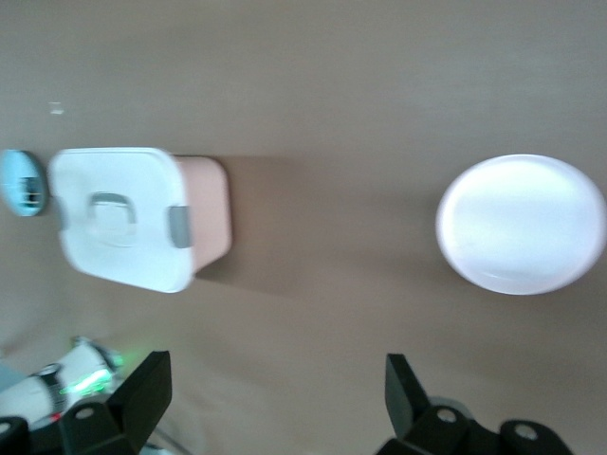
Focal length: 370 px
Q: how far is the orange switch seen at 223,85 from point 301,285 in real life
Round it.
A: orange switch not visible
Q: Where along the depth axis is point 589,374, counting from the camera? Round it.
A: 48 cm
Q: Say the depth of point 223,200. Round it.
A: 67 cm
